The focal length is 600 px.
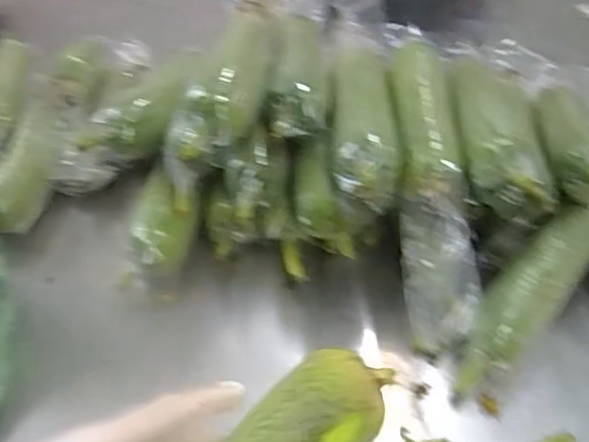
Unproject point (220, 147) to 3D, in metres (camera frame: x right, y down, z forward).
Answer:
(-0.067, -0.068, 0.558)

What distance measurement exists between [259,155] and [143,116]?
0.149 meters

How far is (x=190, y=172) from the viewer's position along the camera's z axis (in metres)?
0.624

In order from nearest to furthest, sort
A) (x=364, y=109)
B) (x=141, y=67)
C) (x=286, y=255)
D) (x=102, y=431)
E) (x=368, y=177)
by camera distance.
(x=102, y=431), (x=368, y=177), (x=364, y=109), (x=286, y=255), (x=141, y=67)

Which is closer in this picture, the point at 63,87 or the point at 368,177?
the point at 368,177

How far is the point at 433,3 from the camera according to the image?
1.157m

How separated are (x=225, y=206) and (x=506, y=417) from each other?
0.345 metres

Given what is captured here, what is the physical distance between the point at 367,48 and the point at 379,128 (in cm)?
17.9

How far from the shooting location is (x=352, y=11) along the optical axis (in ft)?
2.503

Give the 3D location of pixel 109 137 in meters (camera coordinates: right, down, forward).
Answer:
(-0.198, -0.090, 0.663)

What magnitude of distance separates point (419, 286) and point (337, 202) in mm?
113

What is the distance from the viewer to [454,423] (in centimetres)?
52.9

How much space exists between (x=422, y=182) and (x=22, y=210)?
0.425 meters

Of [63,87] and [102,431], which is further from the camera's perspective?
[63,87]

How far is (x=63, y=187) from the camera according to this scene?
70.4cm

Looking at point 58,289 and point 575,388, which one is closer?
point 575,388

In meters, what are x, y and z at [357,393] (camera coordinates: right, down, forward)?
(0.035, 0.094, 0.325)

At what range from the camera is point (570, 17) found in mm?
1096

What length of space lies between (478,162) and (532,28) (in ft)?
2.302

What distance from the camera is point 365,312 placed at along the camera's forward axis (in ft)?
2.053

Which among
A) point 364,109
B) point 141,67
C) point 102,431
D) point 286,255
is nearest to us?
point 102,431

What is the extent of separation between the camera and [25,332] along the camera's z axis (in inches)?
23.30

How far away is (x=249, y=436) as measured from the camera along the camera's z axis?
0.314 metres
